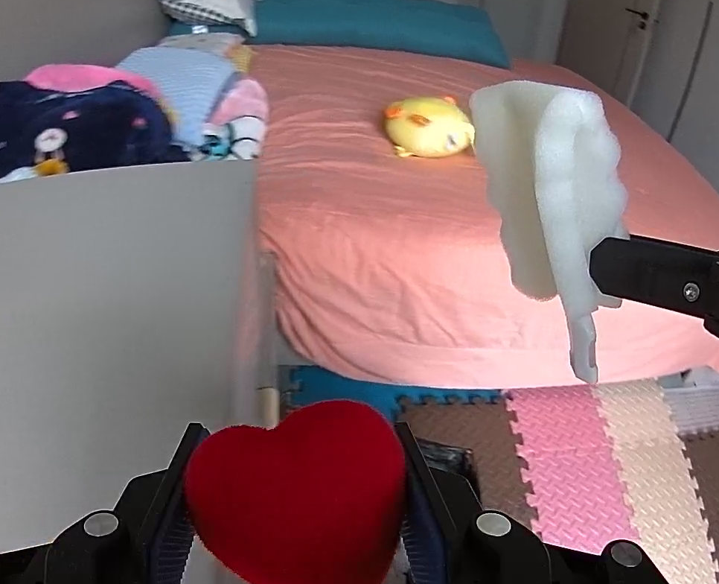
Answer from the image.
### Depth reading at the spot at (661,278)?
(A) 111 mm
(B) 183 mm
A

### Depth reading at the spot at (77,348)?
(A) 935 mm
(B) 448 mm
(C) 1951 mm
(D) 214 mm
D

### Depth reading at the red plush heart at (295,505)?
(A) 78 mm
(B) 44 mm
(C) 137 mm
A

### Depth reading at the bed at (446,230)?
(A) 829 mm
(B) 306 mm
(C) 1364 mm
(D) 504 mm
A

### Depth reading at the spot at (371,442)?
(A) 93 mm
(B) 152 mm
A

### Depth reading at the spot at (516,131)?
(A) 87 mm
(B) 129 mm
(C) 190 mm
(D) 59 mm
B

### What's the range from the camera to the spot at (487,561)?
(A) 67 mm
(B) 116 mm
A

